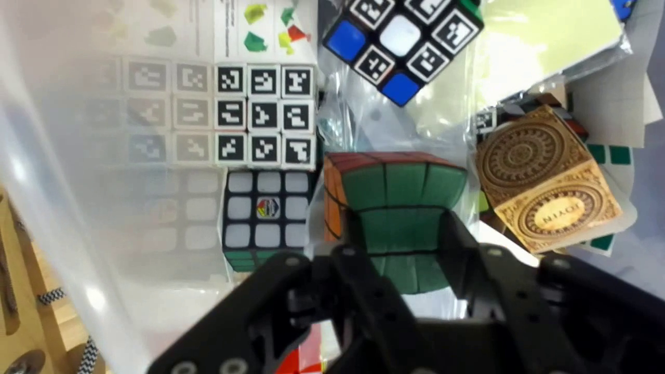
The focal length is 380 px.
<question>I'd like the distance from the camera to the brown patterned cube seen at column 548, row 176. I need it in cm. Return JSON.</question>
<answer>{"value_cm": 22.1}</answer>
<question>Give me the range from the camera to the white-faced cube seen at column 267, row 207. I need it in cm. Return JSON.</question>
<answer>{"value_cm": 23.2}</answer>
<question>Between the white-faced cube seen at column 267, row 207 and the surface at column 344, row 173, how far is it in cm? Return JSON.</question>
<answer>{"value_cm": 9.3}</answer>
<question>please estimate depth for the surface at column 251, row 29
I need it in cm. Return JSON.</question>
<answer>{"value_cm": 20.7}</answer>
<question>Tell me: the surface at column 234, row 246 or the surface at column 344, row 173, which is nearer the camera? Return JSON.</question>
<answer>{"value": "surface at column 344, row 173"}</answer>
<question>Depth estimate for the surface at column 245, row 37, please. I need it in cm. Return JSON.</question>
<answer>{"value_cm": 20.8}</answer>
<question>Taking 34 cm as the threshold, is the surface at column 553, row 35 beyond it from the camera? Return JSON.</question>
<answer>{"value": false}</answer>
